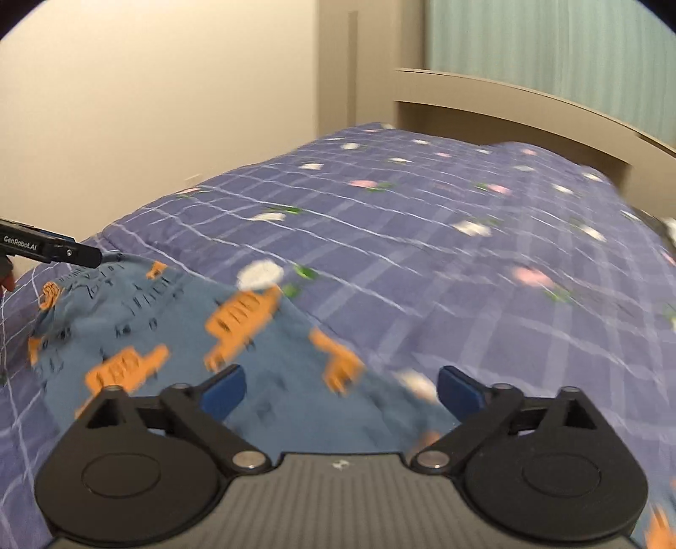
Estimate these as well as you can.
I need the actual distance from pixel [489, 105] to pixel [265, 400], not the on-screen one. (in cm)
Answer:
Roughly 174.8 centimetres
distance pixel [349, 47] and pixel [154, 189]
(in cm)
Answer:
Roughly 138.2 centimetres
Checking: how far is pixel [265, 400] from my camera right now, in cm?
Answer:
Roughly 19.4 centimetres
Depth check: is pixel [349, 47] in front of pixel [370, 275] from the camera's point of view?
Answer:
No
Which one is farther, camera-wise: pixel [499, 312] or pixel [154, 189]?
Answer:
Pixel [154, 189]
distance camera pixel [219, 67]
(in cm)
Answer:
Roughly 114.9 centimetres
How far is pixel [489, 105] from where the picture was taken, in cm?
Answer:
Roughly 130.4 centimetres
